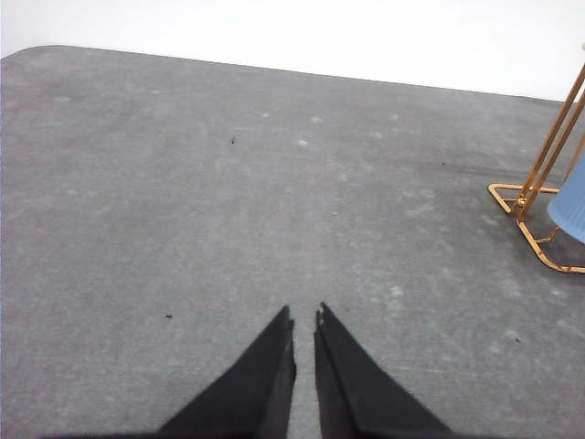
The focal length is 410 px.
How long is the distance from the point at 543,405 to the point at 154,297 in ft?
0.775

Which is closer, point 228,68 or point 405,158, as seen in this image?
point 405,158

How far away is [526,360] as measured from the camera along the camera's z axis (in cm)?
25.6

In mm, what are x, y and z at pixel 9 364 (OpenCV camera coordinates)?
(-153, 75, 215)

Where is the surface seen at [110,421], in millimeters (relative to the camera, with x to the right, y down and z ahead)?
(-92, 96, 198)

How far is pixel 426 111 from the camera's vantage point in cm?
60.8

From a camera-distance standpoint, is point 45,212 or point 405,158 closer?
point 45,212

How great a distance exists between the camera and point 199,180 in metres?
0.383

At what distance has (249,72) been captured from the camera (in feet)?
2.175

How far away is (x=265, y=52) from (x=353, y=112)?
21.1 centimetres

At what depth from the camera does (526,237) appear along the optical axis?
0.362 meters

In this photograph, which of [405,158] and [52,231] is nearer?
[52,231]

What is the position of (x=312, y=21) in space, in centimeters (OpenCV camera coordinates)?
(1.2, -31.0, 65.4)

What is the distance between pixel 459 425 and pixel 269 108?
438 millimetres

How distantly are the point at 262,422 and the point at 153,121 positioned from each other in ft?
1.511

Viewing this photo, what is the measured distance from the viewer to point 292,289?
11.11 inches

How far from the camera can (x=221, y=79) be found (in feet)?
2.040

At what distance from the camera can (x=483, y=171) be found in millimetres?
465

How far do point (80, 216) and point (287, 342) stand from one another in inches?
10.93

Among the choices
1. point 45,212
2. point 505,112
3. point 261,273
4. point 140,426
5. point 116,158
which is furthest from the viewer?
point 505,112

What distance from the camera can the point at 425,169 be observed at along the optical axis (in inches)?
17.85

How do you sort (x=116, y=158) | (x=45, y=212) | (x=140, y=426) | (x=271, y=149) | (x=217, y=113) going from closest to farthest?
(x=140, y=426) < (x=45, y=212) < (x=116, y=158) < (x=271, y=149) < (x=217, y=113)

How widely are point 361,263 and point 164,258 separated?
5.65 inches
